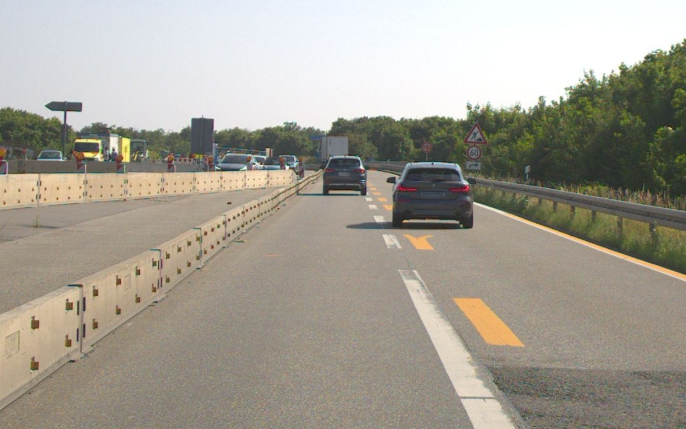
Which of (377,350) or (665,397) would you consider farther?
(377,350)

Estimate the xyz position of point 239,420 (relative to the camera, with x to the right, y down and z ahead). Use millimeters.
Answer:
(-587, 1162, 10943)

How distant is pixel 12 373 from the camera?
431 inches

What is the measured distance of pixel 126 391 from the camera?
1228 centimetres

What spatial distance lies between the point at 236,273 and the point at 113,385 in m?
12.2

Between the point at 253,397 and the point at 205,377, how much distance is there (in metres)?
1.25

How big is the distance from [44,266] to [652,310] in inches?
361

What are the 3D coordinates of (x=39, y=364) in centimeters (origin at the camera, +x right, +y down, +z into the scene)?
(-188, 92, 1197)

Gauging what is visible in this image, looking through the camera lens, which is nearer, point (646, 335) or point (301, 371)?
point (301, 371)

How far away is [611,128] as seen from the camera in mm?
73460

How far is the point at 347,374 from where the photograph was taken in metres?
13.4

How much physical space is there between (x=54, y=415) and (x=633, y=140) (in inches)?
2309

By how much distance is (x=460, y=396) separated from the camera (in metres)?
12.2

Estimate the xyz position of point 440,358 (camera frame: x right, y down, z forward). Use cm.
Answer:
(73, 108, 1450)

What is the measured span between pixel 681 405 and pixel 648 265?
16.1m

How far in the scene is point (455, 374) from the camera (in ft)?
44.0

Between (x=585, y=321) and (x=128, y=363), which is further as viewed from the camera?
(x=585, y=321)

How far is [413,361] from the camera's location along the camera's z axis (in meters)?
14.3

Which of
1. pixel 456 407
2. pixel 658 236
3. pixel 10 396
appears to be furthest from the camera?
pixel 658 236

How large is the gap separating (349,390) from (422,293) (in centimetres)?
900

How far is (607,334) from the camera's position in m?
16.9

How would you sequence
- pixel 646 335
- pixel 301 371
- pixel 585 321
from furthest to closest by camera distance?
pixel 585 321
pixel 646 335
pixel 301 371

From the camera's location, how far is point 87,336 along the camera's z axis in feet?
44.7
